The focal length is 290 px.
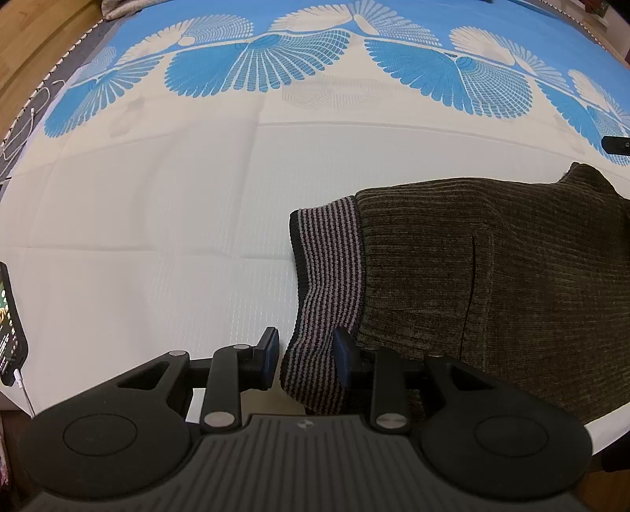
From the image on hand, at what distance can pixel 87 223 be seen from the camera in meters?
0.25

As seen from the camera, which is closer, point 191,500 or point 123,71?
point 191,500

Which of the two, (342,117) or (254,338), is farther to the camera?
(342,117)

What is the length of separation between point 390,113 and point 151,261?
0.904 feet

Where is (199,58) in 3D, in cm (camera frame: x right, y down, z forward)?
(-16.0, -30.3, 33.4)

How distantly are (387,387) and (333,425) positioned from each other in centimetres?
2.4

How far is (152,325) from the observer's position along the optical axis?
0.21 m

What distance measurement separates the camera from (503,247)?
175 millimetres

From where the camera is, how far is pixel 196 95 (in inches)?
11.80

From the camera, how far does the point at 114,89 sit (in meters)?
0.33

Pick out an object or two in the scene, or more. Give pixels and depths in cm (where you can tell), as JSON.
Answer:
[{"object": "pants", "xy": [491, 275], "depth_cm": 16.9}, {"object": "purple-and-black striped waistband", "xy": [328, 275], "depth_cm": 17.5}, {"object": "phone", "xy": [10, 327]}]

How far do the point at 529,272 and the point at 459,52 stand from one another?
1.220 ft

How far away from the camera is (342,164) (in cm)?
25.1

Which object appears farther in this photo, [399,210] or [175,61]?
[175,61]

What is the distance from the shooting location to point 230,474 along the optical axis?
0.04 meters

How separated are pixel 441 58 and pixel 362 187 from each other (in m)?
0.29

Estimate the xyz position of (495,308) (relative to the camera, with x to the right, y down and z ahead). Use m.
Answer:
(0.126, 0.030, 0.166)

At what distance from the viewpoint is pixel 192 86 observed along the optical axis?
308mm
